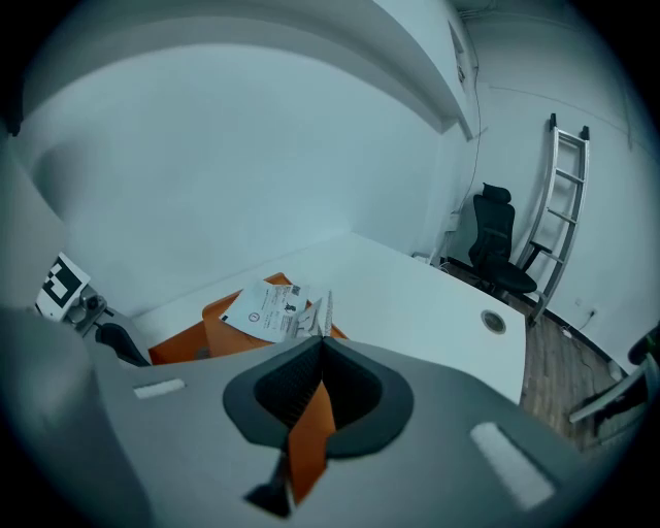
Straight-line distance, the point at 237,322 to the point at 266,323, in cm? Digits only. 3.5
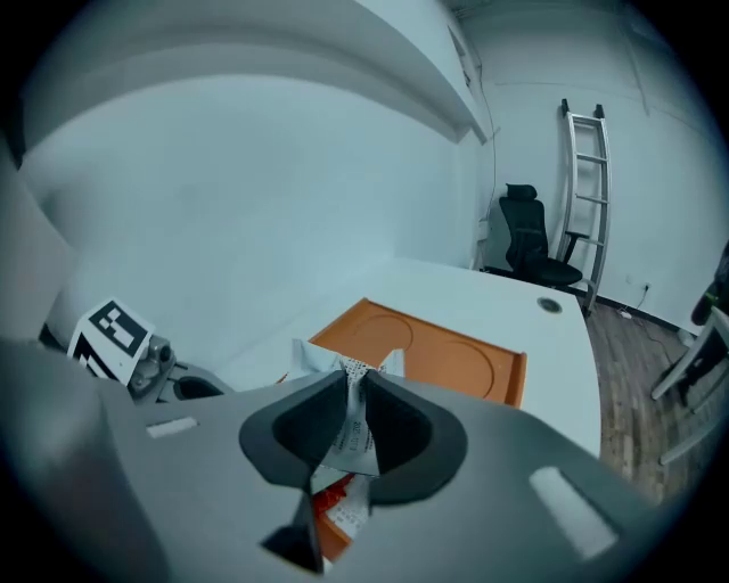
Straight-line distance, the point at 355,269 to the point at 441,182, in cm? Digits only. 82.2
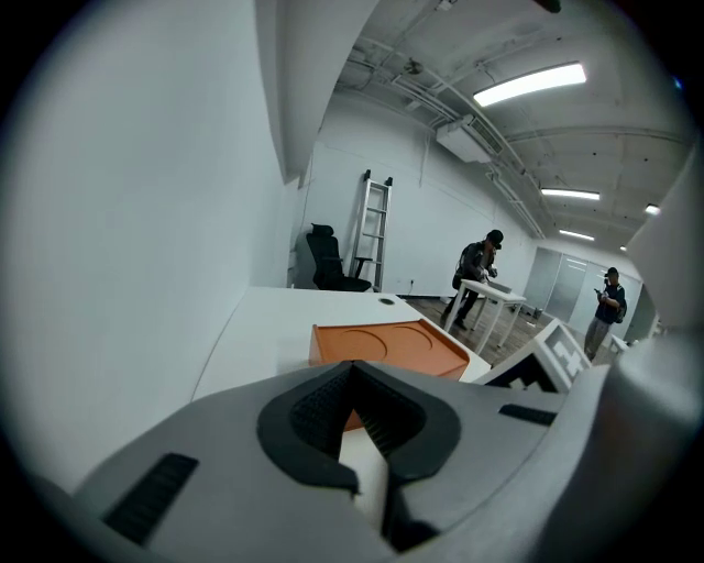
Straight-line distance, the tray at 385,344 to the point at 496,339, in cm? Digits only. 299.0
